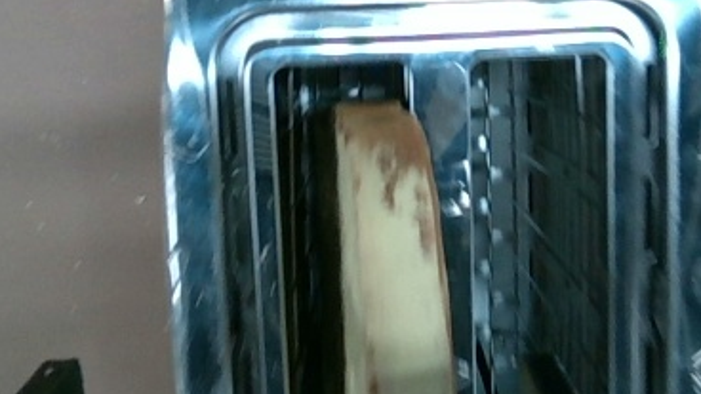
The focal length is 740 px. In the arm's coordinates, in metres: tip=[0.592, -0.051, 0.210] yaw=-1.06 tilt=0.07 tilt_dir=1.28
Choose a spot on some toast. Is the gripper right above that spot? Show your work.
Toast: at (399, 330)
Going straight down, the gripper lands at: (320, 297)
Error right in the image ≈ 0.022 m
Error up in the image ≈ 0.013 m, after correcting for the viewing angle (in raw pixels, the point is below the landing spot)
Image right, in the arm's axes = (cos(yaw), sin(yaw)) = (cos(-1.06), sin(-1.06)) = (0.489, -0.872)
Image up, in the arm's axes = (-sin(yaw), cos(yaw)) = (0.872, 0.489)
Move = error right × image right + error up × image up = 0.022 × (0.489, -0.872) + 0.013 × (0.872, 0.489) = (0.022, -0.013) m
New position = tip + move = (0.592, -0.051) + (0.022, -0.013) = (0.614, -0.064) m
Length of the move = √(0.022² + (-0.013)²) = 0.026 m
Lined up (within 0.02 m)? 0.026 ≥ 0.02, so no
